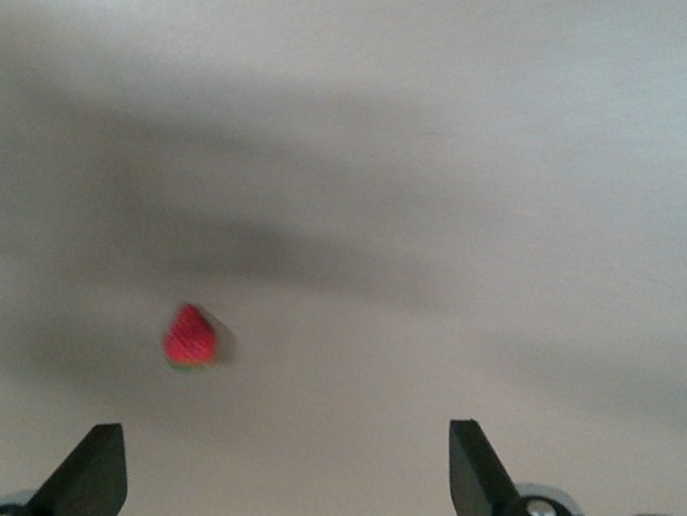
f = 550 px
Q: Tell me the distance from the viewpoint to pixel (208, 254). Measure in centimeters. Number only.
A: 33.1
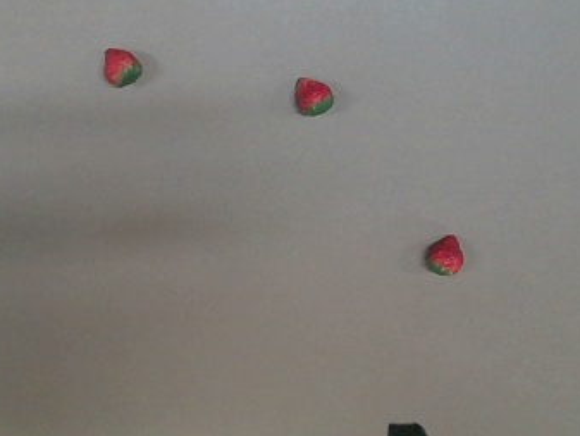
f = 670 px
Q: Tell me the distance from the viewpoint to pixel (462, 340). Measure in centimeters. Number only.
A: 70.3
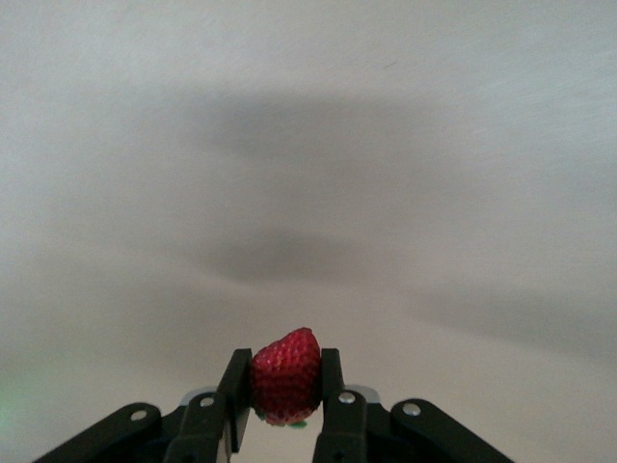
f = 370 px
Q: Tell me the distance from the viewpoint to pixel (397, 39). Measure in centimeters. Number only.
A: 20.5
